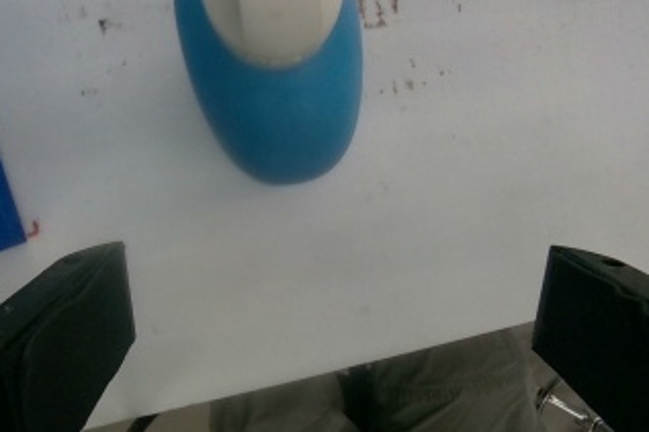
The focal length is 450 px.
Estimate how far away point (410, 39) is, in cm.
28.6
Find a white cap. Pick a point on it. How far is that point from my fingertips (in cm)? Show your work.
Where the fingertips would meet: pixel (324, 259), depth: about 11.4 cm
White cap: pixel (273, 19), depth: about 9.8 cm
Forward = object depth - fingertip depth = 9.8 - 11.4 = -1.6 cm
Right of the fingertips: about -1.3 cm
Down from the fingertips: about -5.4 cm
Straight-line distance = sqrt(forward^2 + right^2 + down^2) = sqrt((-1.6)^2 + (-1.3)^2 + (-5.4)^2) = 5.8 cm
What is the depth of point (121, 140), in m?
0.283
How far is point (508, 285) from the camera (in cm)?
32.0
